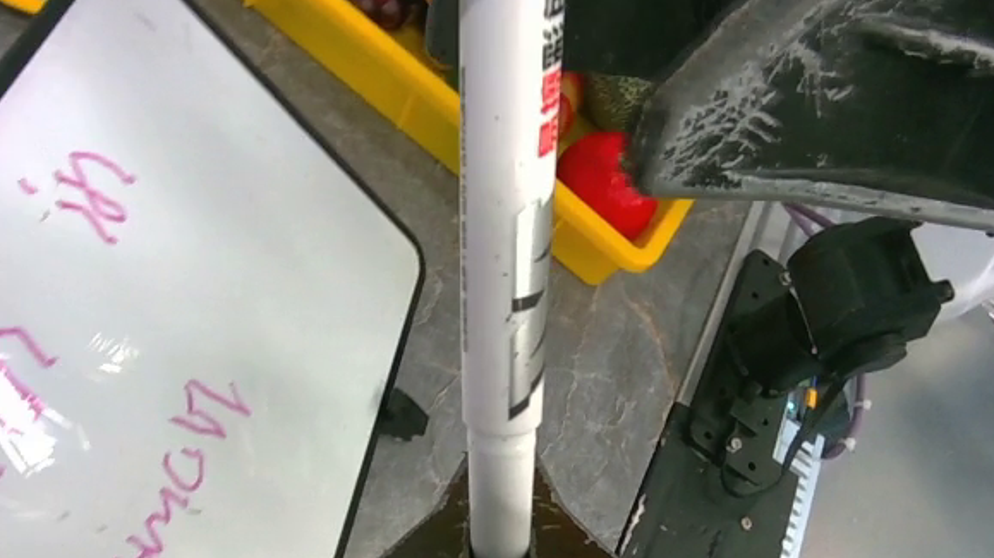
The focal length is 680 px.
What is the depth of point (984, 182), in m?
0.111
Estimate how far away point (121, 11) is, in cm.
26.4
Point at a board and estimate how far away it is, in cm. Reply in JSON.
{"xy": [186, 292], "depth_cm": 26.8}
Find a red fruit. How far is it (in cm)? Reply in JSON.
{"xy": [591, 169], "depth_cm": 43.5}
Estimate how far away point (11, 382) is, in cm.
21.0
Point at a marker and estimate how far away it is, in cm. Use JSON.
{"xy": [510, 6], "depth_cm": 6.2}
